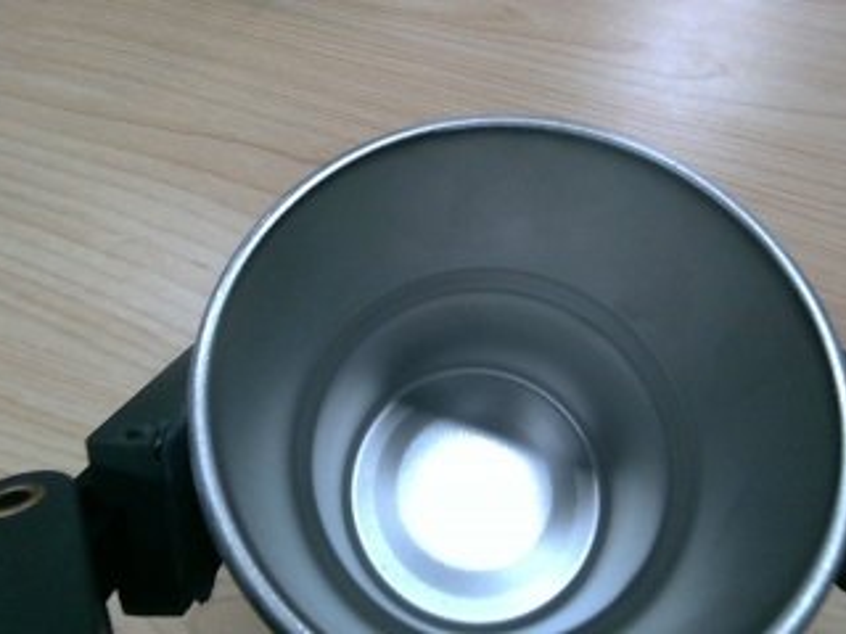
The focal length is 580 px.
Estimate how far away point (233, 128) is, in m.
0.19
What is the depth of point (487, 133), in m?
0.07
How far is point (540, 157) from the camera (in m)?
0.08
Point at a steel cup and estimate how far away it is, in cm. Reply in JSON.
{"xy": [516, 384], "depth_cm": 12.5}
